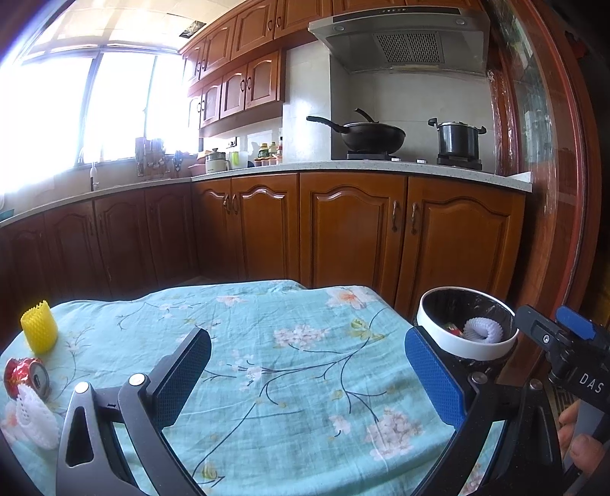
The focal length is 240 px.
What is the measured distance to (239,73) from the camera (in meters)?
1.254

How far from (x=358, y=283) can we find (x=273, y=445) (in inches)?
32.86

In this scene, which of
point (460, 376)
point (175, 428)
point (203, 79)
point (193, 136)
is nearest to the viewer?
point (460, 376)

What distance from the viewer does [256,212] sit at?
1.157 m

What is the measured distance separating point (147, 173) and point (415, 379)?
6.178ft

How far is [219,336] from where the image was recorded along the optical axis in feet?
1.112

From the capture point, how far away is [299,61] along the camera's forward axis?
1.071 meters

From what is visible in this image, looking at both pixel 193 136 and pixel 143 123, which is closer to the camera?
pixel 143 123

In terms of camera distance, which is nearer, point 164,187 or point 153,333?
point 153,333

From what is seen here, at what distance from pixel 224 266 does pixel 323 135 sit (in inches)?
37.89

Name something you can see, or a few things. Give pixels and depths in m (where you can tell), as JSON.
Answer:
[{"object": "pot", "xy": [458, 139], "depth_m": 0.755}, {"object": "teal floral cloth", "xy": [267, 363], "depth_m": 0.287}, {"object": "wok", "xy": [366, 137], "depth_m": 0.927}, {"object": "crushed red can", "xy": [25, 376]}, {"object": "white-rimmed bin", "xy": [467, 345], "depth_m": 0.263}, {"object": "yellow foam sleeve", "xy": [39, 332]}]

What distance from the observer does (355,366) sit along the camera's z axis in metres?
0.278

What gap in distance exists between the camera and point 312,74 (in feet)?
3.497

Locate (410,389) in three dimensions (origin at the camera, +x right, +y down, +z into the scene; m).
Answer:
(0.119, 0.148, 0.228)

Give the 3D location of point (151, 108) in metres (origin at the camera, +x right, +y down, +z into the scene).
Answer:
(-1.344, -1.307, 1.397)

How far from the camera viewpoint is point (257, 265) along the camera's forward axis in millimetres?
1255

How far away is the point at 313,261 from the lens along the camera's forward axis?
105.4 cm

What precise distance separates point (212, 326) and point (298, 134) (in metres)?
1.214
